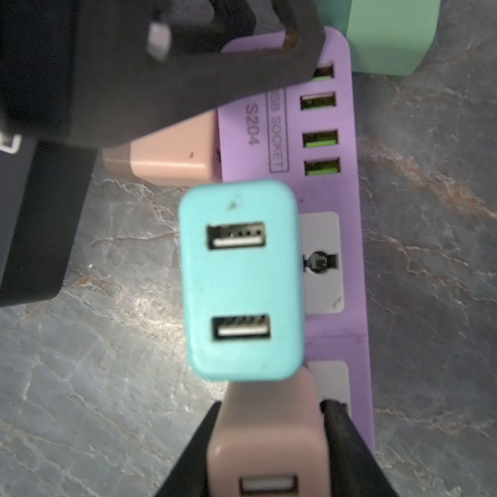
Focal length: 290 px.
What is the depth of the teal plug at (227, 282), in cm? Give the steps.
Real span ≈ 2.5 cm
Endpoints: (183, 285), (302, 277)
Span in the image = √((302 - 183)² + (285 - 277)²) = 119 px
Depth = focal length × real span / span in the image = 290 × 2.5 / 119 = 6.1 cm
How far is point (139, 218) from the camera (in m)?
0.143
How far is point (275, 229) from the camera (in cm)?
6.2
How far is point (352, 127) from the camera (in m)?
0.103
